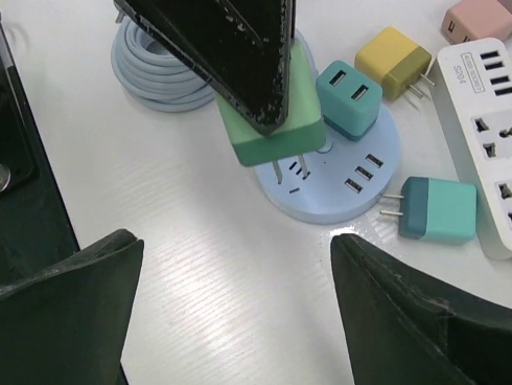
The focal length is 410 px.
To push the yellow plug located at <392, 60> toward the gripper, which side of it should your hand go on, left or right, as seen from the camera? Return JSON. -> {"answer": "right"}
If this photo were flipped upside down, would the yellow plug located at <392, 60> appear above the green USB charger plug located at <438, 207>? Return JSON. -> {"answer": "no"}
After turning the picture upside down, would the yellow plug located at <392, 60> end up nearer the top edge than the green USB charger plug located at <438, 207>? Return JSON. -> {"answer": "no"}
